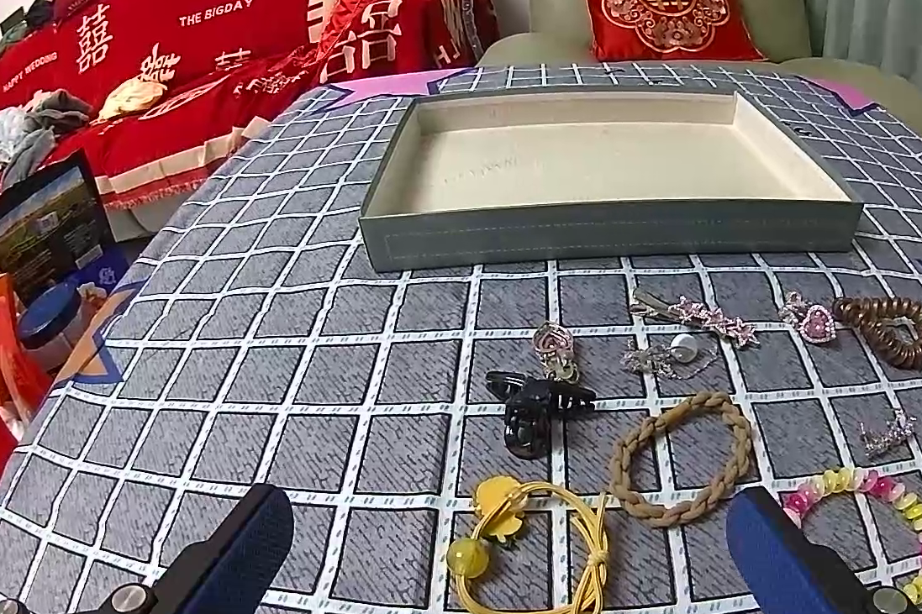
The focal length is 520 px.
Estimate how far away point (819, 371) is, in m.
0.204
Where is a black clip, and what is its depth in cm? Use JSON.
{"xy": [531, 400], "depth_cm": 18.6}
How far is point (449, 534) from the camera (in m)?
0.167
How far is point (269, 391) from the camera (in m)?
0.220
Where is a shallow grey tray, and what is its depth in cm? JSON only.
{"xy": [554, 172], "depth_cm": 34.2}
